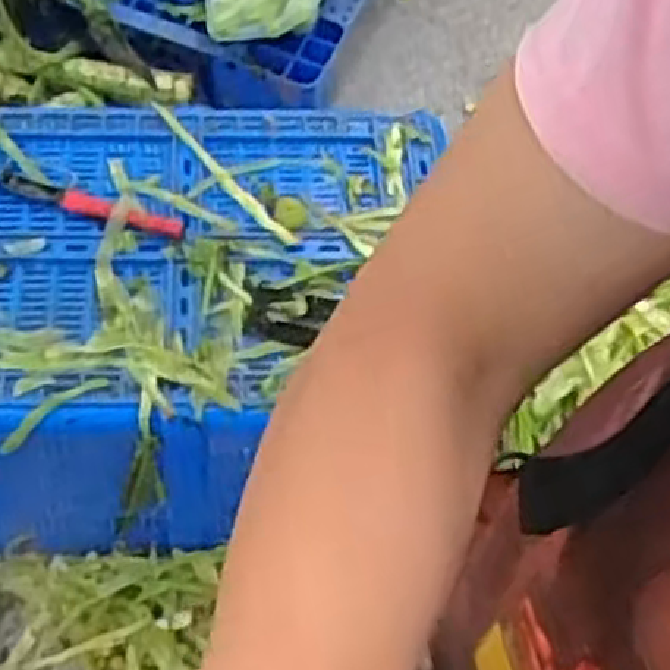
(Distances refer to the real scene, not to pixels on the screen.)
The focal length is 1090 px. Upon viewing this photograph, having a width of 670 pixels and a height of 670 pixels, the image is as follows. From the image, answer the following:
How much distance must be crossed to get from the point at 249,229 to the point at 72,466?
307 mm

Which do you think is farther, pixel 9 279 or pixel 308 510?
pixel 9 279

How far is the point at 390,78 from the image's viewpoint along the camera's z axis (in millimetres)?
1709

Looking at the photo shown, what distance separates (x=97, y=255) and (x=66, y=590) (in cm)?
40.1

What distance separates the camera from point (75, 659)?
1263 mm

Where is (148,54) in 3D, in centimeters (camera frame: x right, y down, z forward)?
(-28.0, -41.9, 159.1)

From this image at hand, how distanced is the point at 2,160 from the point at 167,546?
0.48 m

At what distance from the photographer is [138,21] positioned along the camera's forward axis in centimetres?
156.9

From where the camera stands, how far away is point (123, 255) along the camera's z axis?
1.12 meters

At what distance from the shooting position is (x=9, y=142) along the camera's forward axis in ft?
3.89

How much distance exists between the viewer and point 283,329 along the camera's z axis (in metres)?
1.10

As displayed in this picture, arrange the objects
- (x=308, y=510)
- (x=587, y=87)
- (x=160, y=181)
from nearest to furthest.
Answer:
(x=587, y=87)
(x=308, y=510)
(x=160, y=181)

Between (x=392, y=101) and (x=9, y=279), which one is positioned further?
(x=392, y=101)

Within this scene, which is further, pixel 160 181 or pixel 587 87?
pixel 160 181

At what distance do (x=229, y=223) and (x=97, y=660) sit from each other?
1.704 feet

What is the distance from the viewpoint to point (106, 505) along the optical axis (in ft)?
3.97

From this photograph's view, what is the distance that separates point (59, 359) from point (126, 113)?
12.41 inches

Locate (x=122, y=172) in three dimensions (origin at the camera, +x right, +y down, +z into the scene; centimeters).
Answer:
(-23.4, -17.9, 117.7)

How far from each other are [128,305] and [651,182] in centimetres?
87.4

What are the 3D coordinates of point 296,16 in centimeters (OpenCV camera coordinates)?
(-5.5, -45.8, 153.4)

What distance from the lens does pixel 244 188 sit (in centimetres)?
117.6

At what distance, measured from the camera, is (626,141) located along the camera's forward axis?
285 mm

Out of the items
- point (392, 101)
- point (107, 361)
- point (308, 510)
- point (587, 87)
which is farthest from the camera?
point (392, 101)
